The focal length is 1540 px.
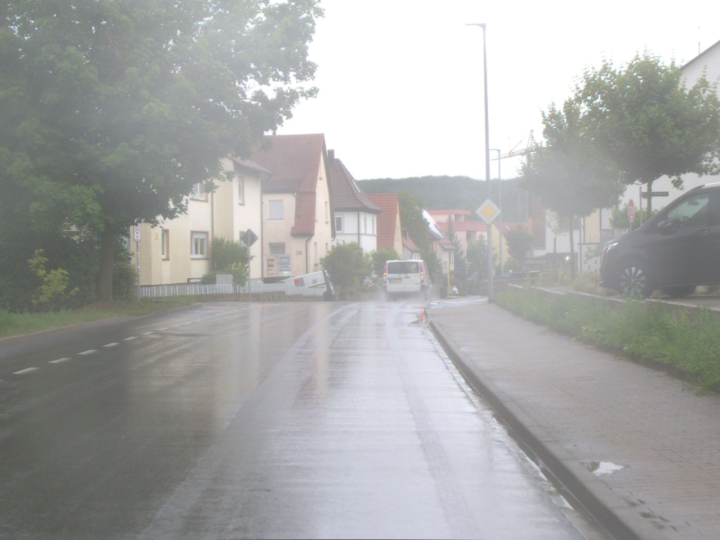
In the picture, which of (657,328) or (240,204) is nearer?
(657,328)

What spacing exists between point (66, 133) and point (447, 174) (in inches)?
474

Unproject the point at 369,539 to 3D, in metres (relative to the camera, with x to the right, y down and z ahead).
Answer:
(0.05, 1.42, 8.20)

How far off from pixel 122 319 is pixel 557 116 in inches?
749

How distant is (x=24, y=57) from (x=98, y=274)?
655 centimetres

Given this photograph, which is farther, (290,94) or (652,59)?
(290,94)

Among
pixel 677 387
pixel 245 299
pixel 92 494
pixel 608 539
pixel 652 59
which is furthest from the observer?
pixel 245 299

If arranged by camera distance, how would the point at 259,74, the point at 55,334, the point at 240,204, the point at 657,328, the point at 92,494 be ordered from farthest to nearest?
the point at 240,204, the point at 259,74, the point at 55,334, the point at 657,328, the point at 92,494

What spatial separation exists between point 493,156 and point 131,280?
11.1 m

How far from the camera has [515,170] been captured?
45.2 metres

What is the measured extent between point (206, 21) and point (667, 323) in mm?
25829

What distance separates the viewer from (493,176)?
45.3 meters

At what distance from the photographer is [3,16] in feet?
134

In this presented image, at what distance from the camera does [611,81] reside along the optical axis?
3073 cm

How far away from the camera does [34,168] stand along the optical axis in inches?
1470

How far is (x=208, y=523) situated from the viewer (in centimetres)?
860

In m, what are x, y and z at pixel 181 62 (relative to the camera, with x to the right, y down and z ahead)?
(-4.80, -5.53, 41.38)

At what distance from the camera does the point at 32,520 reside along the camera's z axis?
8.64 m

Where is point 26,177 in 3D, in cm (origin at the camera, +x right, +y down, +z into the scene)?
(-827, -226, 3815)

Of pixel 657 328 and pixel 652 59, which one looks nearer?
pixel 657 328

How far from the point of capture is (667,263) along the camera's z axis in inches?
1023

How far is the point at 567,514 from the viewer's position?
9201 millimetres

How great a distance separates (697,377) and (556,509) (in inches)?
257
